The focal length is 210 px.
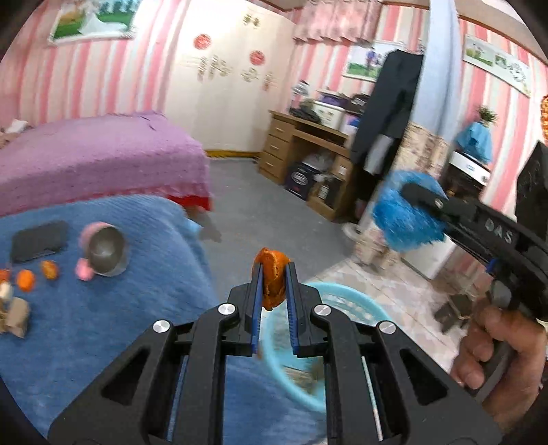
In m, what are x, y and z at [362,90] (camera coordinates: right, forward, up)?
(0.947, 1.815, 1.367)

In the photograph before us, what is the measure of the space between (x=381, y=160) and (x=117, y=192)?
5.146 feet

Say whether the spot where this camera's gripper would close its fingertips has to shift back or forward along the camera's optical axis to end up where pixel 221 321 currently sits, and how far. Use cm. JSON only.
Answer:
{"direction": "back", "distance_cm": 5.8}

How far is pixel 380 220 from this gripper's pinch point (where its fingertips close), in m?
0.10

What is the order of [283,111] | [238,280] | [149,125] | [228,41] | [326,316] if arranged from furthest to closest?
[283,111]
[228,41]
[149,125]
[238,280]
[326,316]

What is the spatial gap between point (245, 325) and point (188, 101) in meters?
2.46

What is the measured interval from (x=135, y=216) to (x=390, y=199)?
1.439 ft

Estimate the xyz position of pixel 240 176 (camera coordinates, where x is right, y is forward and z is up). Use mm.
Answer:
(-345, 2192, 442)

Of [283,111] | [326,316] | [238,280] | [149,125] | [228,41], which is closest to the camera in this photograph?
[326,316]

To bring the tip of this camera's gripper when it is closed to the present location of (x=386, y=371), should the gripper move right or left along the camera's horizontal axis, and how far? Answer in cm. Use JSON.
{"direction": "right", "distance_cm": 3.6}

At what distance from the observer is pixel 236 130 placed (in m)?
2.51

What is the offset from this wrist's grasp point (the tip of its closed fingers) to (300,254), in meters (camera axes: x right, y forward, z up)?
(0.165, 1.155, -0.190)

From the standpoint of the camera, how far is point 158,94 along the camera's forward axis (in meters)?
2.10

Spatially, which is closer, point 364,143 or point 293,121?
point 364,143

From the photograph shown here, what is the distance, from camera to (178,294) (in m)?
0.27

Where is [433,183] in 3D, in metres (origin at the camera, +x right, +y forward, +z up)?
(0.129, 0.134, 0.028)

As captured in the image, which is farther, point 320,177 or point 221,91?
point 221,91

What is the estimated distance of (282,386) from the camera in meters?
0.20

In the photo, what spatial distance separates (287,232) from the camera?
146.2cm

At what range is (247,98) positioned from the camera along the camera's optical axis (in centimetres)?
235.7

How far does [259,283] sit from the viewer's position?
0.340 ft

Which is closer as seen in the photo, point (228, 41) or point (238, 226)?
point (238, 226)

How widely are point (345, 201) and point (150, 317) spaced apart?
172.6 centimetres

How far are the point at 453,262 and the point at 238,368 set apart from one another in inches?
87.28

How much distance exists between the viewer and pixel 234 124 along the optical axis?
244.7 cm

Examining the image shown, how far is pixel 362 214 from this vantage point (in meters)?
1.74

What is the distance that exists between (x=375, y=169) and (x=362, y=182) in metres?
0.38
